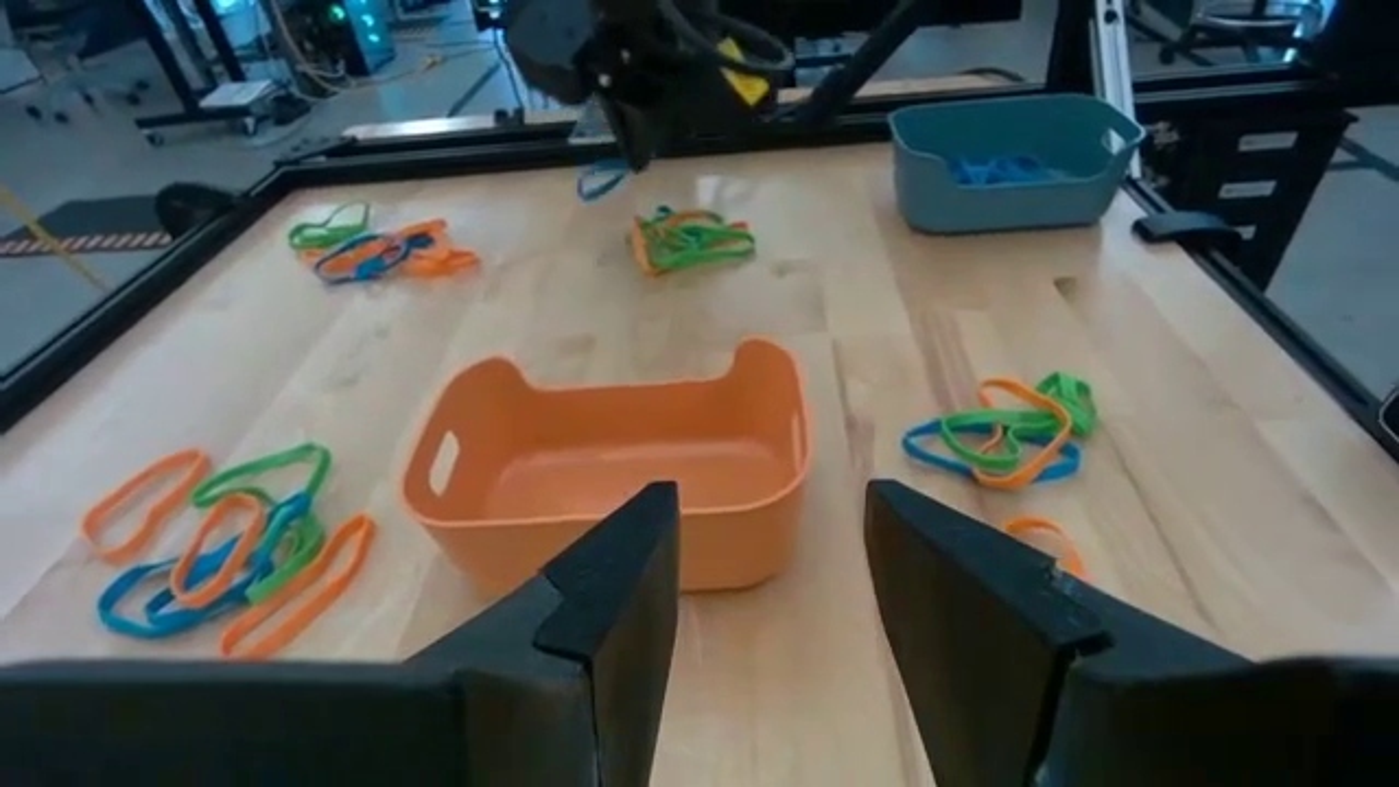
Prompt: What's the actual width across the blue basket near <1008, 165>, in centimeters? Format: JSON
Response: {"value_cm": 14.9}

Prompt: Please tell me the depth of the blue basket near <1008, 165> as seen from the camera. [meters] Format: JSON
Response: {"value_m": 0.528}

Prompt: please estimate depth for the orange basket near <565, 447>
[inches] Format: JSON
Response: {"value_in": 13.6}

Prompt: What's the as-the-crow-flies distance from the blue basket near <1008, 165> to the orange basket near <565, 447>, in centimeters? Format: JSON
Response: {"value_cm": 40.1}

